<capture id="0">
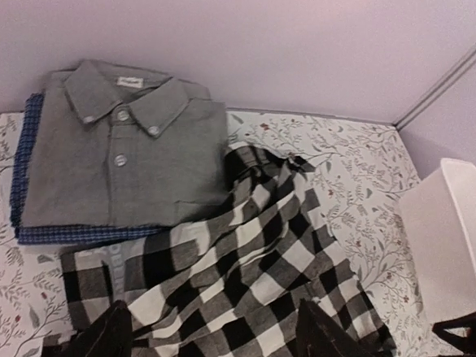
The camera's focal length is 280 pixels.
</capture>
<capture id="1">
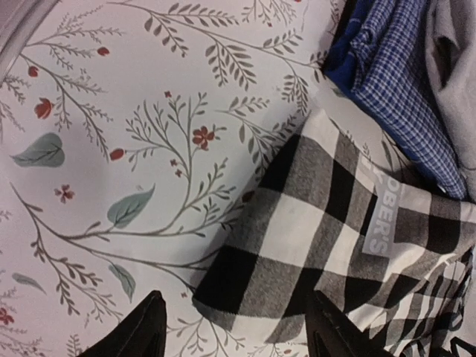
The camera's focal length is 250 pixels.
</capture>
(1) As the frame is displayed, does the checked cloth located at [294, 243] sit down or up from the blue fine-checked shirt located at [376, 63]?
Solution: Down.
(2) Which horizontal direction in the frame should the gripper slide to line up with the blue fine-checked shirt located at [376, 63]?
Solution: Right.
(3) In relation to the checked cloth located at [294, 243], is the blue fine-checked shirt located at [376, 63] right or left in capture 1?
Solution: Right.
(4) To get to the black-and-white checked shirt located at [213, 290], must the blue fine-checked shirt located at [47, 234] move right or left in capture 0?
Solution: Right.
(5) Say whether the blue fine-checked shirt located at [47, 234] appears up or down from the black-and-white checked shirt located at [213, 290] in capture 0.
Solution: Up.
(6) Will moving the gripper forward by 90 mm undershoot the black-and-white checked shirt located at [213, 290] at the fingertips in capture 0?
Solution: Yes.
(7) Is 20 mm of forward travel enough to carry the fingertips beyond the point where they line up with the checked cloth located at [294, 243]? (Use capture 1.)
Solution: No.
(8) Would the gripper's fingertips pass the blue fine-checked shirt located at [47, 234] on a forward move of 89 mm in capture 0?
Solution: No.
